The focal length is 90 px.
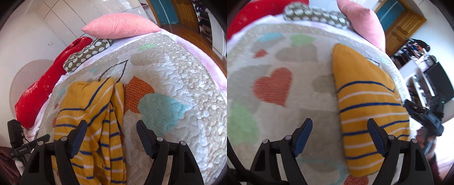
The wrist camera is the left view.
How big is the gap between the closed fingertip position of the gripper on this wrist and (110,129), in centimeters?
1.8

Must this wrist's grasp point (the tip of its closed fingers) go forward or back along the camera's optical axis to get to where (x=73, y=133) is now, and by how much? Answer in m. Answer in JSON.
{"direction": "back", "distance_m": 0.049}

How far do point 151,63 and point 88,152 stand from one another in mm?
244

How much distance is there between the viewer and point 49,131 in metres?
0.33

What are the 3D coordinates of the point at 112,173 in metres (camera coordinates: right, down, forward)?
(0.000, 0.114, 0.097)

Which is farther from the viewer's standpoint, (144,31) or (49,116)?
(49,116)

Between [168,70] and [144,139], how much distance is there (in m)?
0.17

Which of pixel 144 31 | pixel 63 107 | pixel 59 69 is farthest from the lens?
pixel 59 69

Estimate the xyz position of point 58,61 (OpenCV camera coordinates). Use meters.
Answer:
(-0.545, -0.369, 0.708)

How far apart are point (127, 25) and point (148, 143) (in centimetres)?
46.9

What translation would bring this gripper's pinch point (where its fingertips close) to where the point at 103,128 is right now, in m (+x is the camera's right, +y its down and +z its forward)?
(-0.015, 0.012, 0.006)

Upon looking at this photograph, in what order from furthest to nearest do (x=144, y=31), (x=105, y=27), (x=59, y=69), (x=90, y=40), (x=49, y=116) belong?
(x=90, y=40) > (x=59, y=69) > (x=49, y=116) > (x=144, y=31) > (x=105, y=27)

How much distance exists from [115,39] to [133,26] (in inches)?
10.92

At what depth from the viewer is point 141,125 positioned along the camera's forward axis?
0.09m

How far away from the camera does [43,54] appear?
1291 mm

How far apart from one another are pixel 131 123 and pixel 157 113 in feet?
0.16

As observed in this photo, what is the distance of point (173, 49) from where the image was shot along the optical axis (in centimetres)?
18.7

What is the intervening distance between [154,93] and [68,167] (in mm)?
177

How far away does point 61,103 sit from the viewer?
410 millimetres

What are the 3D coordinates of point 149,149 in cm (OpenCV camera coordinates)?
(3.5, 4.8, 6.6)

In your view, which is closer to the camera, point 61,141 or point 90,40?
point 61,141

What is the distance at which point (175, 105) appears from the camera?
122 millimetres

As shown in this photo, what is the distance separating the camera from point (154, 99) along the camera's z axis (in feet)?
0.51

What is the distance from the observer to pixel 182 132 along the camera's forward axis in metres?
0.09

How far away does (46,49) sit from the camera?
1.32 meters

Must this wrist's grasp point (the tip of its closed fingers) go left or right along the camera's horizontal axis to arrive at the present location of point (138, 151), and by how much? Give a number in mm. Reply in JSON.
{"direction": "right", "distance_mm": 43}

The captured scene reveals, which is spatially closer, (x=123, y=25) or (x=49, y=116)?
(x=123, y=25)
